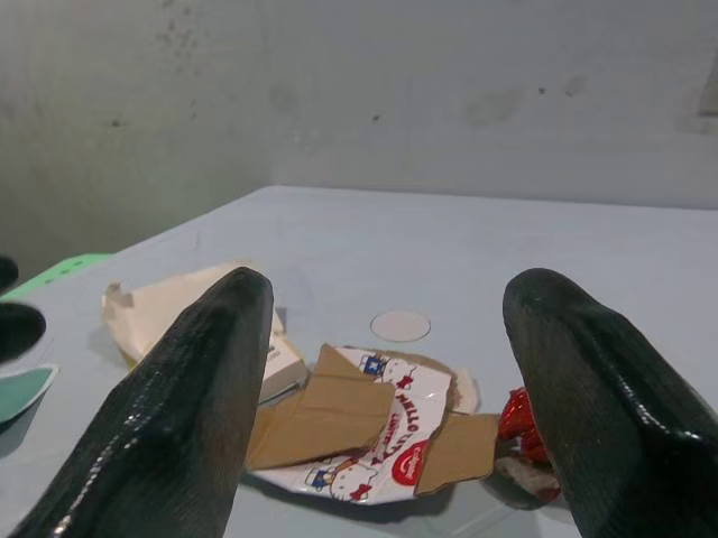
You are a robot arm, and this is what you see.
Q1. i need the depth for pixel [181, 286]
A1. 14.8 inches

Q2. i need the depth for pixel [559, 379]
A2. 3.1 inches

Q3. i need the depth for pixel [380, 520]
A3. 8.7 inches

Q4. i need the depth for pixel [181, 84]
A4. 33.6 inches

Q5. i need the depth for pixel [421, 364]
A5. 12.0 inches

